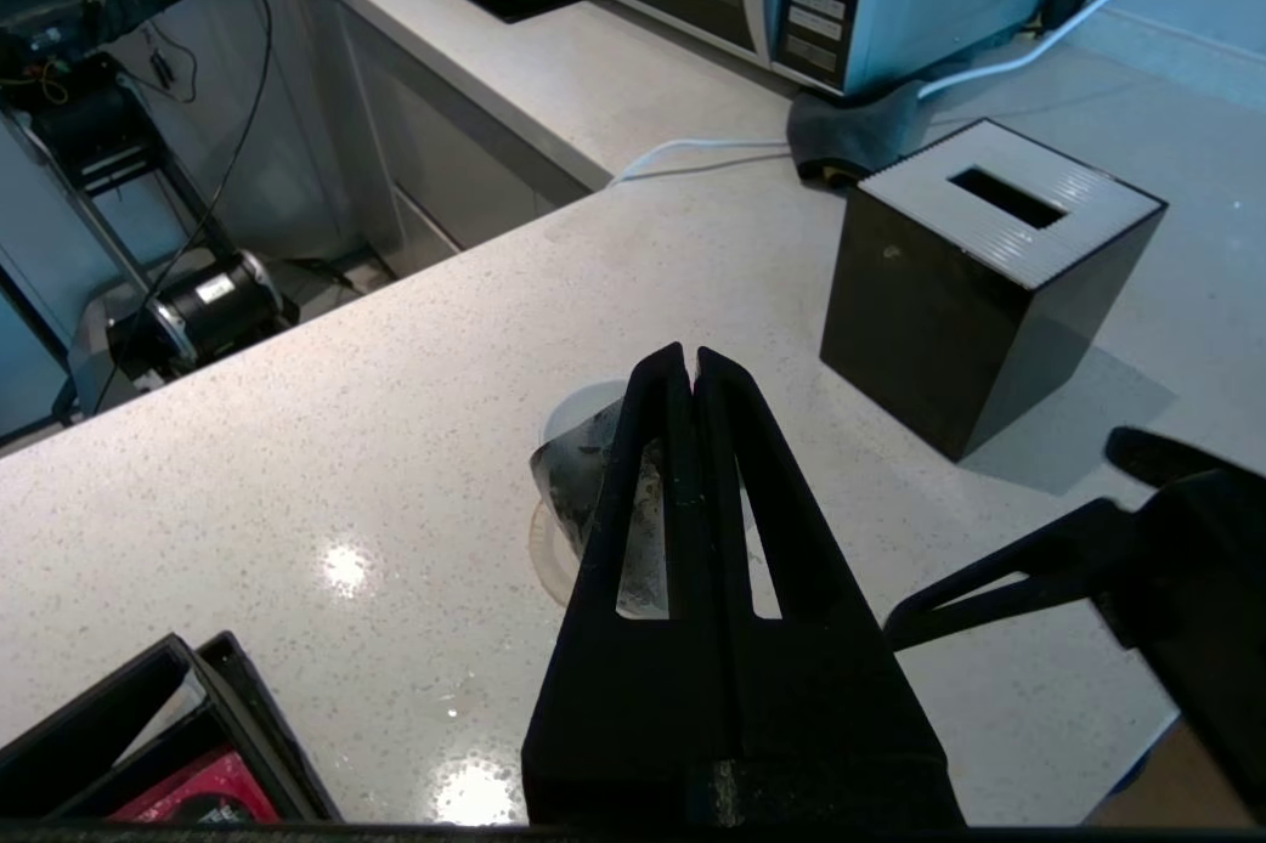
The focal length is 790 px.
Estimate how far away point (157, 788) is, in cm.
35.5
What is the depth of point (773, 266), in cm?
67.1
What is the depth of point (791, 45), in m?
0.759
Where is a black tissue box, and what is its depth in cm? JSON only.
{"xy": [985, 278], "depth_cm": 43.3}
